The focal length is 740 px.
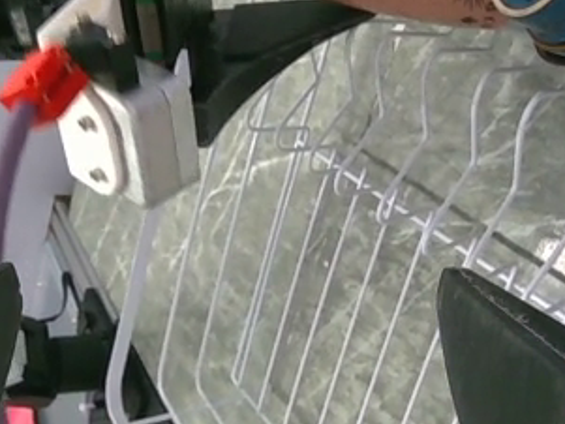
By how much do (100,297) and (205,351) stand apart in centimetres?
25.3

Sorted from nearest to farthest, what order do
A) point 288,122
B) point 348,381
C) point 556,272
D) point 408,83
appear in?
point 556,272, point 408,83, point 348,381, point 288,122

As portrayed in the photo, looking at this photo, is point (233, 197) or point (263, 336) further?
point (233, 197)

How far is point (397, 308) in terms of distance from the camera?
44.4cm

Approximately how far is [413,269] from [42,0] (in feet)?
0.833

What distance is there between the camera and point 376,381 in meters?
0.460

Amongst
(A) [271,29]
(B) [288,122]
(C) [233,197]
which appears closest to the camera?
(A) [271,29]

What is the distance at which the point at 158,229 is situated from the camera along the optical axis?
735 mm

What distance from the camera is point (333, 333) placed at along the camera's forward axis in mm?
497

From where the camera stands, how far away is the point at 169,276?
0.712m

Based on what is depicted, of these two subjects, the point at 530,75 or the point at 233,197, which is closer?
the point at 530,75

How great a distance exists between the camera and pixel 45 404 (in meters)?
0.762

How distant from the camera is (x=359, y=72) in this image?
483 mm

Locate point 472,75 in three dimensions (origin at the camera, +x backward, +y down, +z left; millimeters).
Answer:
(-403, -74, -102)

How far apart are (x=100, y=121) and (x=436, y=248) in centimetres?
24.8

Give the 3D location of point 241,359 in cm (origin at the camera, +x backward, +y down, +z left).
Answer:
(-59.6, 11.8, 3.4)

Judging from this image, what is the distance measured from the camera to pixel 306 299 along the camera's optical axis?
523 mm

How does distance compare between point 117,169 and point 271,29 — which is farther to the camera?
point 271,29

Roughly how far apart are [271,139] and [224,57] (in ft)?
0.814

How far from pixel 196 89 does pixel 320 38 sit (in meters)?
0.070

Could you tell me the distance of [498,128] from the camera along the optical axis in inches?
15.25

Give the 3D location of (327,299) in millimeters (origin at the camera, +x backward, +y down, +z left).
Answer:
(-504, 59, -30)

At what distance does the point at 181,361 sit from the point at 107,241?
22.8cm
